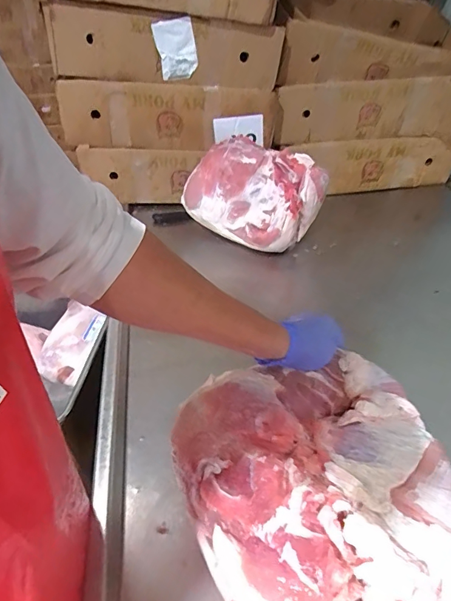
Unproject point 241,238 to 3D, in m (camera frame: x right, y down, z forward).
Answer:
(0.039, -0.154, 1.062)

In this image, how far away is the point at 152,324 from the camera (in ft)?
1.556

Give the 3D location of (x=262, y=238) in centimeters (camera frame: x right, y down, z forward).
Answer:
(8.9, -14.9, 103.6)

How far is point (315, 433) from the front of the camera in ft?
1.521

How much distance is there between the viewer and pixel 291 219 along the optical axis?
102.1 cm

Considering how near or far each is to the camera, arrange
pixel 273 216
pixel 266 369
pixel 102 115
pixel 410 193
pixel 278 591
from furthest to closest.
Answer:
pixel 410 193
pixel 102 115
pixel 273 216
pixel 266 369
pixel 278 591

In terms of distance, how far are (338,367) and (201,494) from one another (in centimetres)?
23.7

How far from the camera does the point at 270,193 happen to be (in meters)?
1.035

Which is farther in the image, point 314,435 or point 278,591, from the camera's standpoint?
point 314,435

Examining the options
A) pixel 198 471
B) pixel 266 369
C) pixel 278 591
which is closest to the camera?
pixel 278 591

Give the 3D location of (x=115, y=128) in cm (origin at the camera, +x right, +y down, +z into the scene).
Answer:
(-29.9, -46.7, 117.6)

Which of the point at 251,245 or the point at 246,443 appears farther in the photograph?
the point at 251,245

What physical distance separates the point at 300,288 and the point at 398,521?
684mm

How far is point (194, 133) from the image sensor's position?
1.196 m

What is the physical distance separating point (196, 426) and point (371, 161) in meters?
1.135

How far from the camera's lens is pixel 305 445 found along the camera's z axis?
1.486 feet

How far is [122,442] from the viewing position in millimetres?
656

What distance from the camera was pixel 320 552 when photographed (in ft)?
1.220

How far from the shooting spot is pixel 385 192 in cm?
143.4

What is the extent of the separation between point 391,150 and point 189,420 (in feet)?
3.714

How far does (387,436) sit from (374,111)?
108.4 centimetres

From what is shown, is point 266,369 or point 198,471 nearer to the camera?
point 198,471

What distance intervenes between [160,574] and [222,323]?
1.053 feet
